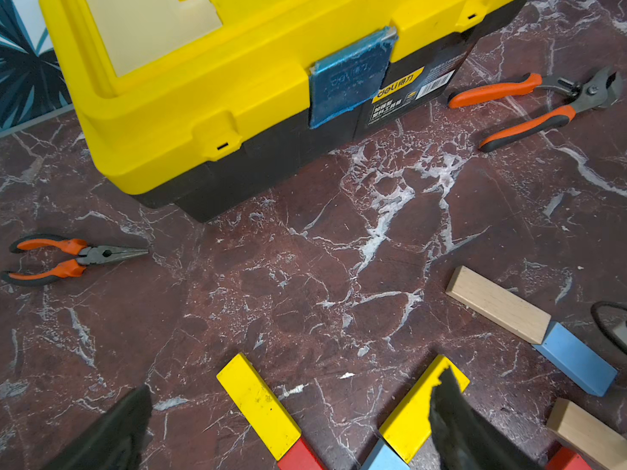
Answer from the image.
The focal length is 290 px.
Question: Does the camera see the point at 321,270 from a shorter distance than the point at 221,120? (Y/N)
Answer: N

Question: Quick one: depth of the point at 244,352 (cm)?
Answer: 28.9 cm

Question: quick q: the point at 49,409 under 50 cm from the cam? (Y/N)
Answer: Y

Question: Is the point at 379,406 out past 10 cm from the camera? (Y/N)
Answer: Y

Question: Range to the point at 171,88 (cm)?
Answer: 15.2 cm

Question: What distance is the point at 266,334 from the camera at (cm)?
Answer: 29.4 cm

